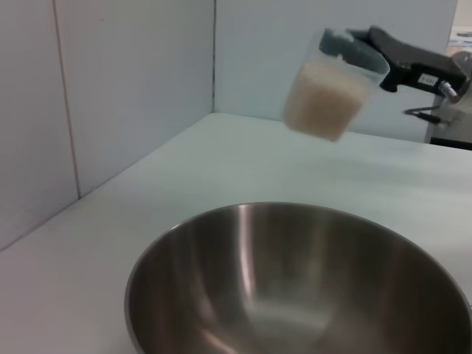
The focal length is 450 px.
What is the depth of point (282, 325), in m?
0.38
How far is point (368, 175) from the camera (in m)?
0.65
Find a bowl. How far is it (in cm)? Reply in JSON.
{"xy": [258, 278], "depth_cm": 40.5}
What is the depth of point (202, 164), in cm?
67.5
